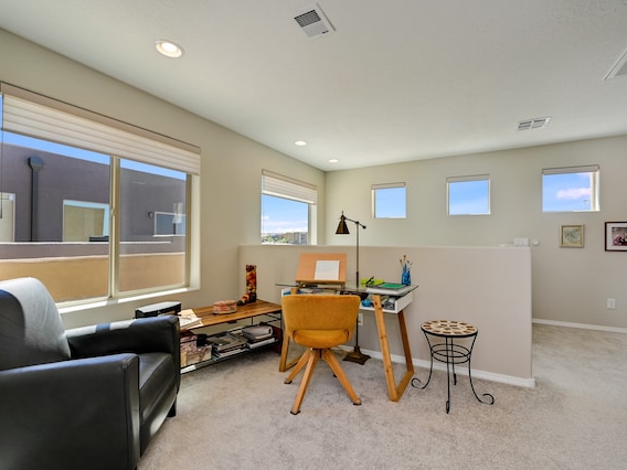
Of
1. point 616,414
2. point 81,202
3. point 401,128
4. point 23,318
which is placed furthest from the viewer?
point 401,128

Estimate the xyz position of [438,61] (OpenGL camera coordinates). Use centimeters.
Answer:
(92, 127, -218)

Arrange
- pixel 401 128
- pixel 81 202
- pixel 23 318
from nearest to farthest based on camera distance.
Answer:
1. pixel 23 318
2. pixel 81 202
3. pixel 401 128

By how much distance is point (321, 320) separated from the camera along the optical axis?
2.13 m

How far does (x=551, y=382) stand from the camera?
2.40 metres

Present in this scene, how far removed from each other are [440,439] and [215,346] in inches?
74.8

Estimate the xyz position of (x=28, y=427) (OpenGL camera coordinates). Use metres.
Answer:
(-1.13, -0.77, -1.24)

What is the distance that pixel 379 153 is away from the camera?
456cm

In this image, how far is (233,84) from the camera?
2.60m

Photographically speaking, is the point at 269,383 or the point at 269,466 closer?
the point at 269,466

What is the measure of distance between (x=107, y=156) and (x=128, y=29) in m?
1.10

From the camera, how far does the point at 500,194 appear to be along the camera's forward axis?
170 inches

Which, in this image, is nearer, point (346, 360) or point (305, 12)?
point (305, 12)

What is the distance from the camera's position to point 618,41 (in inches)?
74.3

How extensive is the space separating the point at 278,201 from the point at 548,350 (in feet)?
12.4

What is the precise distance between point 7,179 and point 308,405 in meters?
2.62

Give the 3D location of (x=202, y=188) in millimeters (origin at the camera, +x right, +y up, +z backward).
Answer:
(-1205, 511, -3337)

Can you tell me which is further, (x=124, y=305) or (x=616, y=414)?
(x=124, y=305)

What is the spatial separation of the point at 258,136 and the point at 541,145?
12.6ft

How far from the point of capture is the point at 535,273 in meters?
4.11

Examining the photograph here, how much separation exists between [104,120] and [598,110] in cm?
459

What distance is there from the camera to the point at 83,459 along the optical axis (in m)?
1.28

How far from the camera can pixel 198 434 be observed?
1.82 metres
